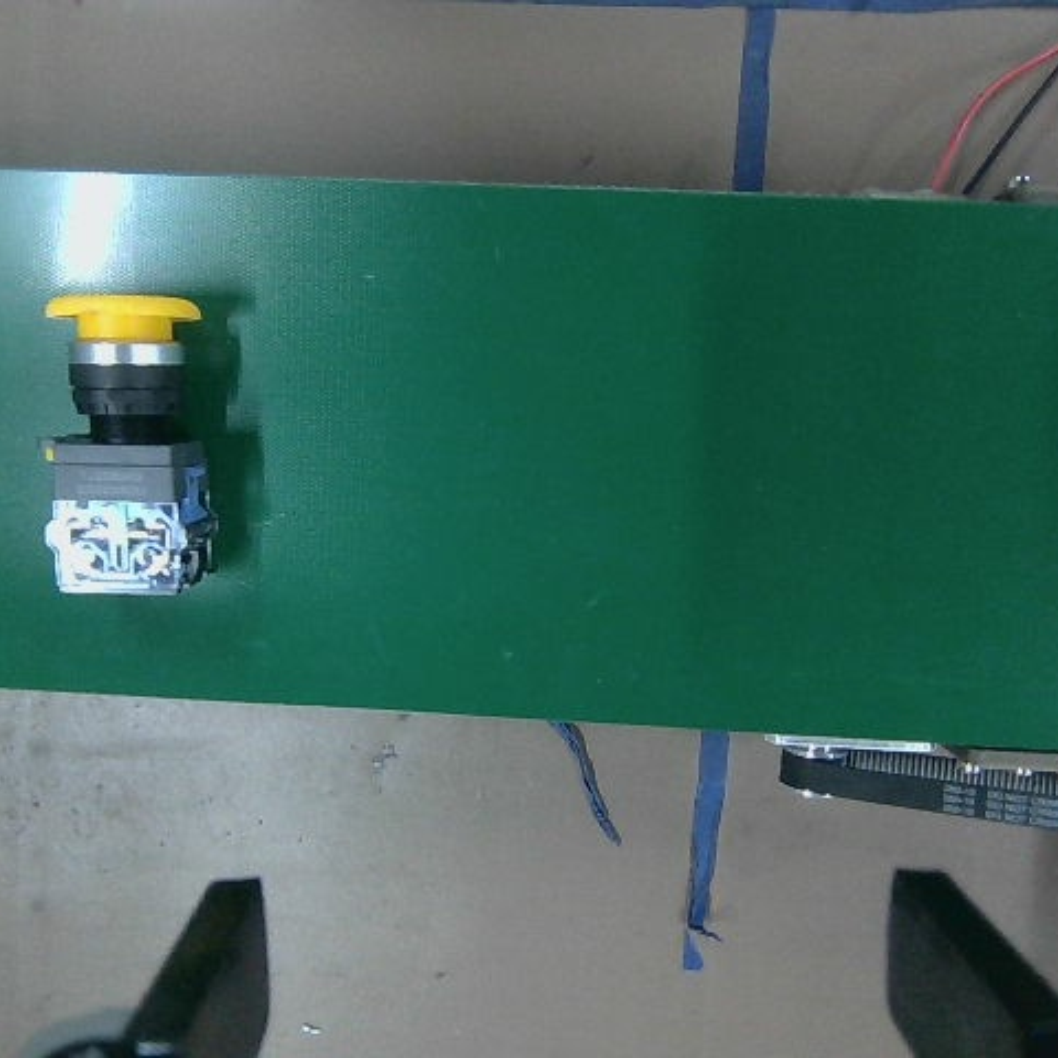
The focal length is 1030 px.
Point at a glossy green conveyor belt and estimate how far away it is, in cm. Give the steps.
Position in the image: (635, 457)
Endpoints: (481, 713), (501, 187)
Size in pixels = sqrt((501 - 481)**2 + (713 - 187)**2) = 526 px
Actual size ~ 14.9 cm
Distance from the camera = focal length * actual size / size in pixels = 1030 * 14.9 / 526 = 29.2 cm
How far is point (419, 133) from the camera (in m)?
0.350
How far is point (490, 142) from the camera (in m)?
0.349
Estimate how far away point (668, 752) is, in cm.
36.8
